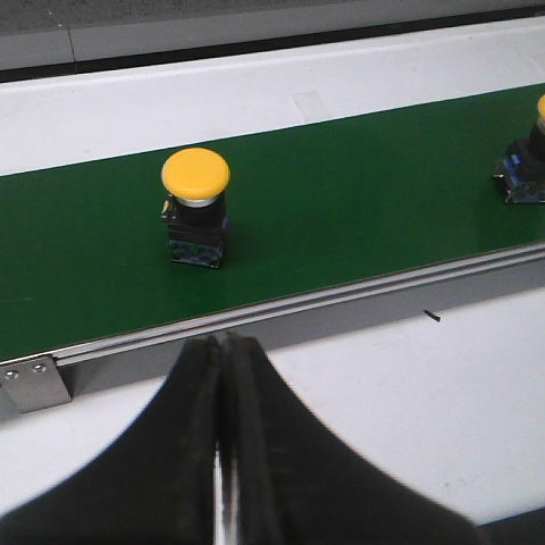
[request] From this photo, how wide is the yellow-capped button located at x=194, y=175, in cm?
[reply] 3.7 cm
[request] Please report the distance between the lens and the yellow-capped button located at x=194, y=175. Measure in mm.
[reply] 306 mm
